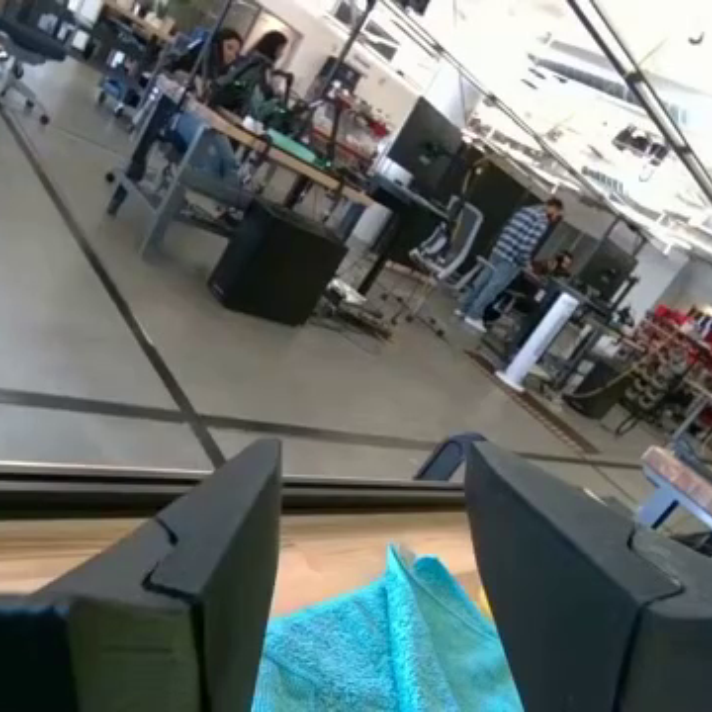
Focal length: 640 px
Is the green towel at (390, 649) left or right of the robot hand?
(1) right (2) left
1
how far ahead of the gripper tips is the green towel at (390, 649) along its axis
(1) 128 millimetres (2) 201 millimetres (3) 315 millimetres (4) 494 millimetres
2
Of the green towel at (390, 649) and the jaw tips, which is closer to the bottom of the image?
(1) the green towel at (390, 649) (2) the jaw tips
1
